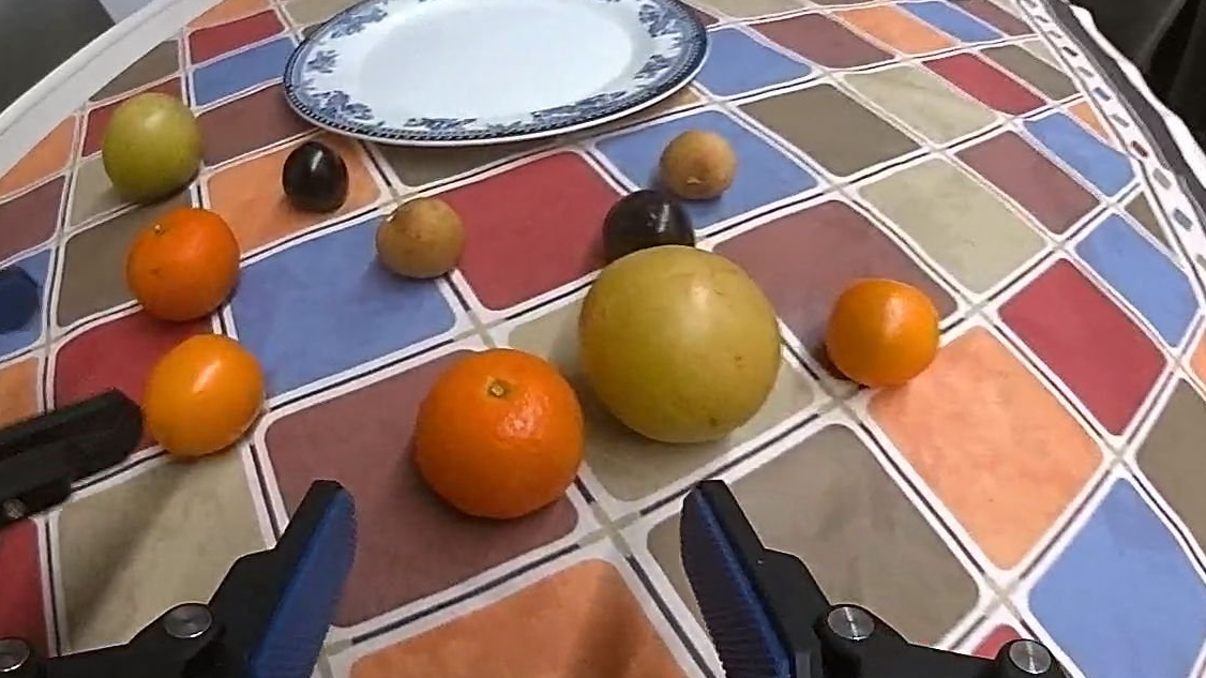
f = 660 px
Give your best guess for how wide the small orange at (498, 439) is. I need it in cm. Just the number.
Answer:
3.8
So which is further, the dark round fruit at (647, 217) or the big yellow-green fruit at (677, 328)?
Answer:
dark round fruit
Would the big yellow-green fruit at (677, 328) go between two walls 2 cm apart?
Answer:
No
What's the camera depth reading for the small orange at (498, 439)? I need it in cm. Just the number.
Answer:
13.9
